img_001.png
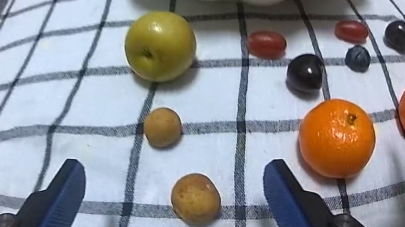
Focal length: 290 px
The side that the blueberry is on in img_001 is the right.
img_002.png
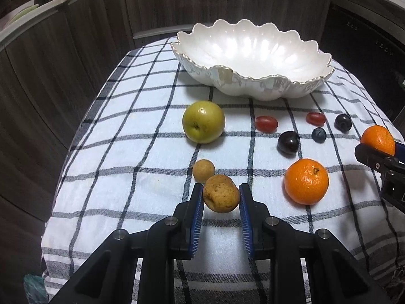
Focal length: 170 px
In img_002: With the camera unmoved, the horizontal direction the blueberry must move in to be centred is left.
